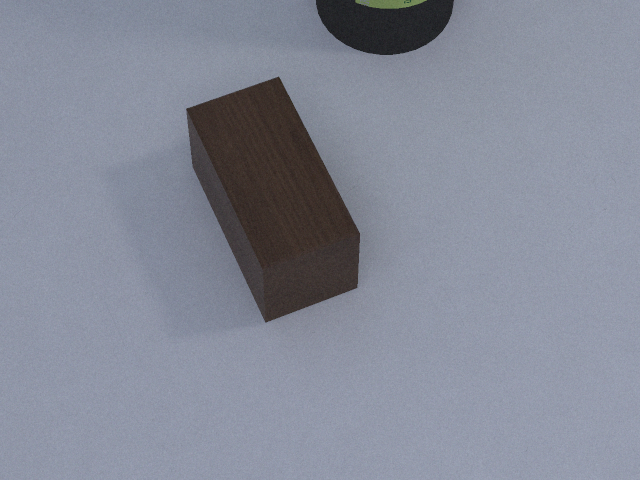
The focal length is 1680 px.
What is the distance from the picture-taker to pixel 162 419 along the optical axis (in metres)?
0.797

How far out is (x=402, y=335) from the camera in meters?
0.820

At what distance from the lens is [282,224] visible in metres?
0.787

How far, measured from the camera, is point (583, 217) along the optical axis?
854 millimetres

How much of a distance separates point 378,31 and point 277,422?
224mm

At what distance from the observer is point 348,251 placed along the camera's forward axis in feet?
2.612

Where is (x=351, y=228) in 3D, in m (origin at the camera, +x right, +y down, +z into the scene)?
(0.015, -0.005, 0.786)

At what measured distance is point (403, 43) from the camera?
899mm

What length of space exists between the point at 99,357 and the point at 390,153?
0.186m

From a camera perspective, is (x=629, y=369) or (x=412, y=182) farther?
(x=412, y=182)

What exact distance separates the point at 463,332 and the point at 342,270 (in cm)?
6.8

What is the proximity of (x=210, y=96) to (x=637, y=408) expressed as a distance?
10.92 inches

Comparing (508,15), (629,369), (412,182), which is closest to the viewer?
(629,369)

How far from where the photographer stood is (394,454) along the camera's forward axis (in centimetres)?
78.8

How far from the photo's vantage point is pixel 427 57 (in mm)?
905

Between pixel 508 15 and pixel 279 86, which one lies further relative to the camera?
pixel 508 15

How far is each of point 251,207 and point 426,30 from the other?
0.556 ft

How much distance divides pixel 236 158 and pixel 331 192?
49 mm

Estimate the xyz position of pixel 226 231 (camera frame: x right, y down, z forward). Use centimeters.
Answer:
(-4.7, -0.4, 83.7)

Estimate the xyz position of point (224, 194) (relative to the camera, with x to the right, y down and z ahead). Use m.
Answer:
(-0.046, -0.022, 0.803)

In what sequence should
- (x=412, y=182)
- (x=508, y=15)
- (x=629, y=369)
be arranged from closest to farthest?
(x=629, y=369) → (x=412, y=182) → (x=508, y=15)

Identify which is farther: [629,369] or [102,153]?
[102,153]

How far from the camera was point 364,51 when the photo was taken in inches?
35.69
